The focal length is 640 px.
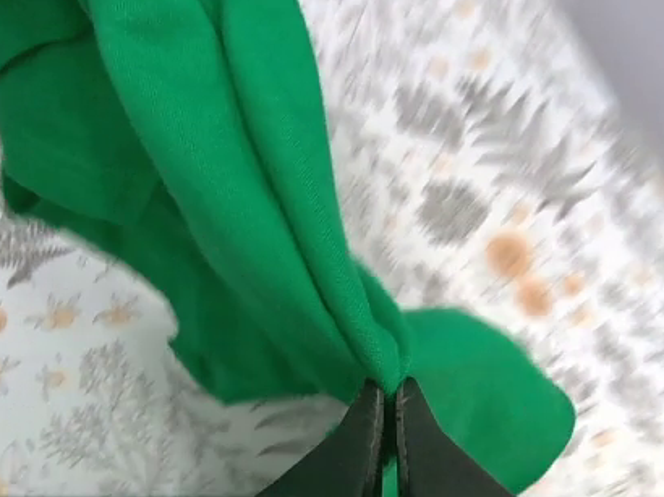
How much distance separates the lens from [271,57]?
15.1 centimetres

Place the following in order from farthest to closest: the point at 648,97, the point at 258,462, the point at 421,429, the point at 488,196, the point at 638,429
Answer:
the point at 648,97 → the point at 488,196 → the point at 638,429 → the point at 258,462 → the point at 421,429

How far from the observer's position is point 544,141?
0.561 metres

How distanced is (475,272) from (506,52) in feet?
0.742

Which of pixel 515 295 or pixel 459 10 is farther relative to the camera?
pixel 459 10

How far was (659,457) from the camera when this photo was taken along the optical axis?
1.512 ft

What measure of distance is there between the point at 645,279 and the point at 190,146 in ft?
1.596

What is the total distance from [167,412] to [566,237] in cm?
34.4

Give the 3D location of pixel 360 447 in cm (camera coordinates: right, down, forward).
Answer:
(0.4, 3.1, 9.7)

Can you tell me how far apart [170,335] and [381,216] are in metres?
0.183

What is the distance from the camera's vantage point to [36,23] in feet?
0.563

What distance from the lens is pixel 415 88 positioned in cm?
56.1

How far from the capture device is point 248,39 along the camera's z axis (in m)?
0.150

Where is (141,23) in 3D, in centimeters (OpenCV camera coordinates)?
(-4.1, -4.8, 14.7)

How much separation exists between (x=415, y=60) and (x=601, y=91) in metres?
0.184

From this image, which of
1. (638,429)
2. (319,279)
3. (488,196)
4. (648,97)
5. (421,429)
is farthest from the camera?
(648,97)

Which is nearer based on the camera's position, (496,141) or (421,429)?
(421,429)

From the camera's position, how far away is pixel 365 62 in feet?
1.846

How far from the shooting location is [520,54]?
0.596m

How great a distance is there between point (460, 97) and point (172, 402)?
34.9 cm

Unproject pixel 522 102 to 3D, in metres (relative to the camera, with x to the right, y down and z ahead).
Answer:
(0.172, -0.131, 0.574)

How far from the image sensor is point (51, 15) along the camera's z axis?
171mm

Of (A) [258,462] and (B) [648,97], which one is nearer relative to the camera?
(A) [258,462]
